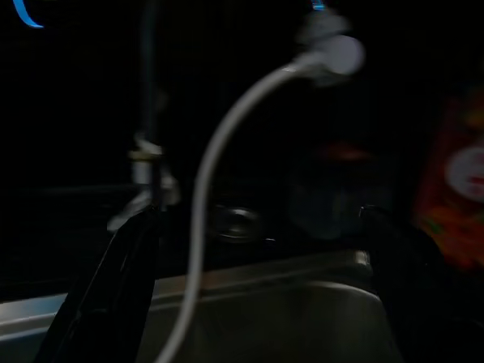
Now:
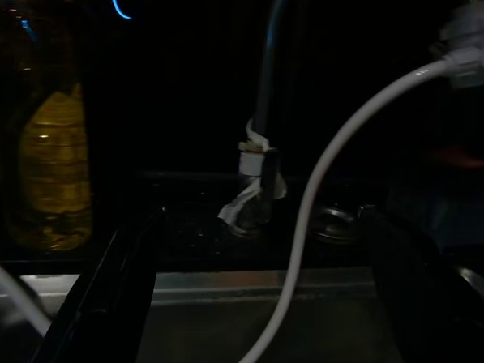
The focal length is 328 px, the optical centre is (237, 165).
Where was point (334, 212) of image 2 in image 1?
[240, 212]
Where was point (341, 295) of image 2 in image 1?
[246, 291]
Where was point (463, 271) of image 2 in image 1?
[358, 253]
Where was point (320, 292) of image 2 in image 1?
[225, 292]
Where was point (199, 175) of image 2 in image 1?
[99, 188]
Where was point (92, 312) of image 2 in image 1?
on the gripper
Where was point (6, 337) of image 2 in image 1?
out of view
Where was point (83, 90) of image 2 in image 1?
out of view
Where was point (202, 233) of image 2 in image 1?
[103, 247]
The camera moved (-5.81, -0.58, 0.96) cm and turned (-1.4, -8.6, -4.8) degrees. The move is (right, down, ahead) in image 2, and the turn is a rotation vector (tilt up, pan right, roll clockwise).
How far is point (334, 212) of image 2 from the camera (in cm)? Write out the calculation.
Same point in image 1: (240, 212)
Lens distortion: small
Without the rotation = (240, 212) rotated by (1.4, 8.6, 4.8) degrees = (286, 207)
Disparity in x = 286 - 334 = -48 px
Pixels from centre = 286 - 237 = 49 px
Depth = (focal length * move right - pixels from centre * move ahead) / disparity = (328 * (-5.81) - 49 * 0.96) / (-48) = (-1905.68 - 47.04) / (-48) = -1952.72 / (-48) = 40.7 cm
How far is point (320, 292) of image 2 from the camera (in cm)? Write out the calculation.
Same point in image 1: (225, 292)
Lens distortion: small
Without the rotation = (225, 292) rotated by (1.4, 8.6, 4.8) degrees = (264, 284)
Disparity in x = 264 - 320 = -56 px
Pixels from centre = 264 - 237 = 27 px
Depth = (focal length * move right - pixels from centre * move ahead) / disparity = (328 * (-5.81) - 27 * 0.96) / (-56) = (-1905.68 - 25.92) / (-56) = -1931.6 / (-56) = 34.5 cm
